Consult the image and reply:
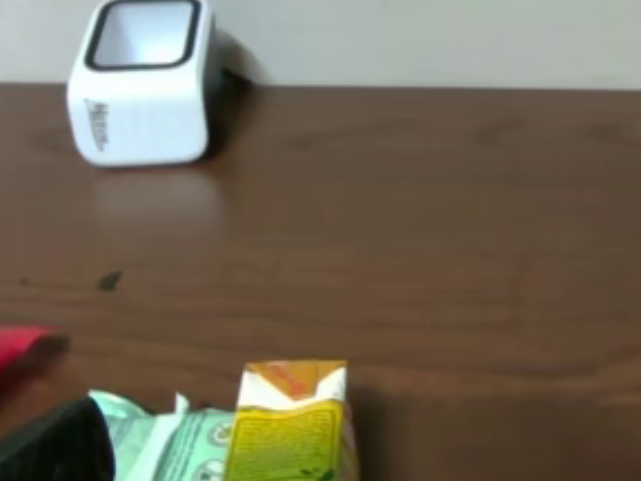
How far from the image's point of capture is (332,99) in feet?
1.96

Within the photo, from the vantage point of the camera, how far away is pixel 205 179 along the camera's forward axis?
50.4cm

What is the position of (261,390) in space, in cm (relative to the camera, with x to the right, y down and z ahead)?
(-1.9, 5.1, 26.1)

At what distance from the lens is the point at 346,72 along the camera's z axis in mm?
613

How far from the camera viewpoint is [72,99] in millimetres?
499

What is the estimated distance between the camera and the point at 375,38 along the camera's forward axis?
23.24 inches

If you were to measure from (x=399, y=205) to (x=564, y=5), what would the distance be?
236 mm

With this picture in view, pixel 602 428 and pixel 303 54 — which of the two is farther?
pixel 303 54

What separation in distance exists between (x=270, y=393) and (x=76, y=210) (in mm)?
272

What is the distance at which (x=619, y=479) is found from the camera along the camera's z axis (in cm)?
27.0

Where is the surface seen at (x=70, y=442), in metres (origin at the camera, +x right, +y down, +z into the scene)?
(-0.029, 0.024, 0.094)

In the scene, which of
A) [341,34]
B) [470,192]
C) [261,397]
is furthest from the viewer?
[341,34]

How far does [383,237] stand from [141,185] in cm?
17.5

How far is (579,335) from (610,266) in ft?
0.20

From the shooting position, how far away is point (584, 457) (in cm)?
28.1

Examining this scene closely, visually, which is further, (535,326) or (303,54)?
(303,54)

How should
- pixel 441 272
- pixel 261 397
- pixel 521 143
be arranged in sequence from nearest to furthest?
pixel 261 397 < pixel 441 272 < pixel 521 143

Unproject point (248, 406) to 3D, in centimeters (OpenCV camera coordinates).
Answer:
(-2.3, 5.5, 25.6)

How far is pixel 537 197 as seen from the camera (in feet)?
1.45

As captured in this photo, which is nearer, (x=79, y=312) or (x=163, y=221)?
(x=79, y=312)

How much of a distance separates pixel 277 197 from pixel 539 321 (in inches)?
7.74

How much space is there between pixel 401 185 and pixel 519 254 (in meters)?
0.10

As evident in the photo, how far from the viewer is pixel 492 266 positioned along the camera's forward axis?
389mm
